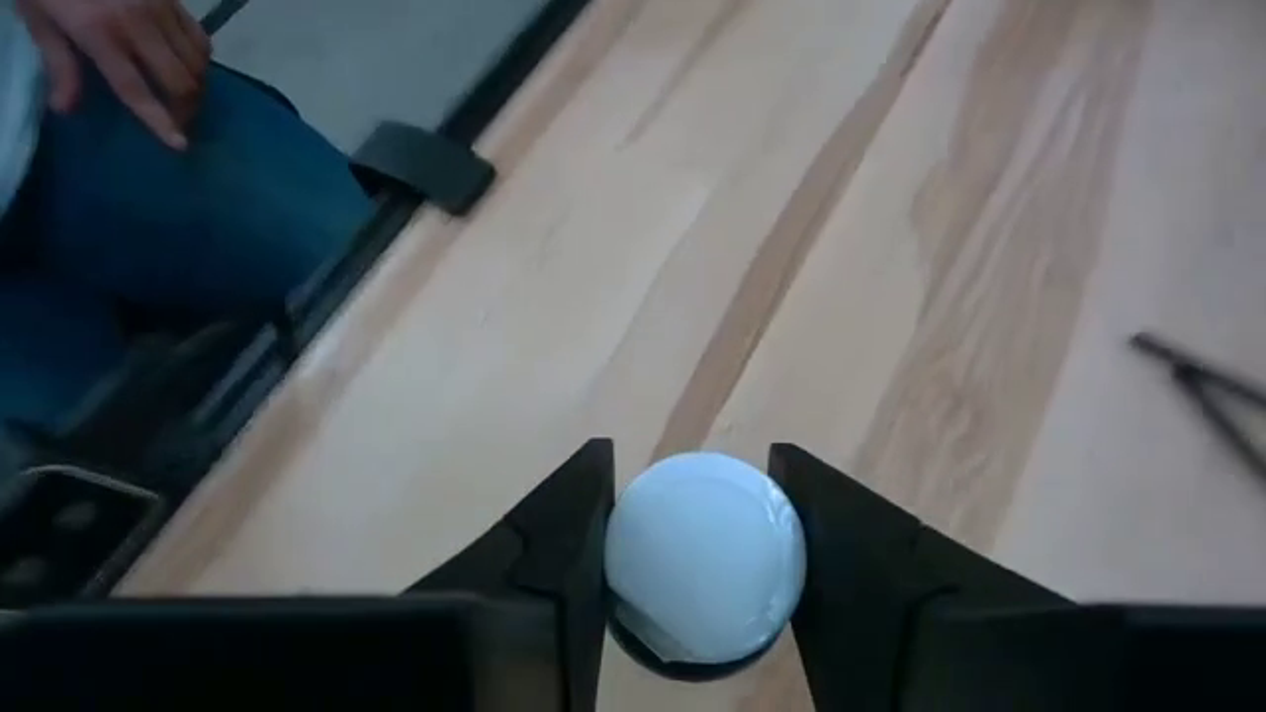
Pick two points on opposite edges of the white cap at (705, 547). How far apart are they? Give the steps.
Actual size ≈ 2.7 cm
Edges: (705, 453), (705, 663)
Apparent size = 663 − 453 = 210 px
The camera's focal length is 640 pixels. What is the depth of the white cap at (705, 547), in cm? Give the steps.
Distance from the camera = focal length × actual size ÷ apparent size = 640 × 2.7 ÷ 210 = 8.2 cm
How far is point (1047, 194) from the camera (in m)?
0.235
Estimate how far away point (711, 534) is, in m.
0.083
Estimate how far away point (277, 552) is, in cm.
20.9
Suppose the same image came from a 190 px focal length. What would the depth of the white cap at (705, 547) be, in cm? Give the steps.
Distance from the camera = focal length × actual size ÷ apparent size = 190 × 2.7 ÷ 210 = 2.4 cm
